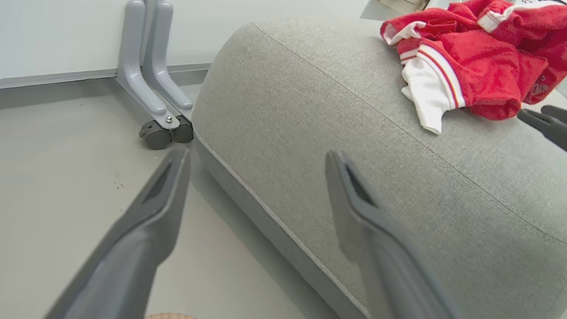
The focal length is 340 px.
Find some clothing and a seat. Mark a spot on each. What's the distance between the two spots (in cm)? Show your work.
Clothing: at (481, 59), depth ≈ 39.6 cm
Seat: at (391, 182), depth ≈ 38.2 cm
Gap in the image plane ≈ 18.4 cm
Depth gap = 39.6 - 38.2 = 1.4 cm
Straight-line distance = √(gap in the image plane² + depth gap²) = √(18.4² + 1.4²) = 18.5 cm
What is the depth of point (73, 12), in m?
0.60
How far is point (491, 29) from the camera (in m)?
0.39
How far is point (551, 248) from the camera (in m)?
0.32
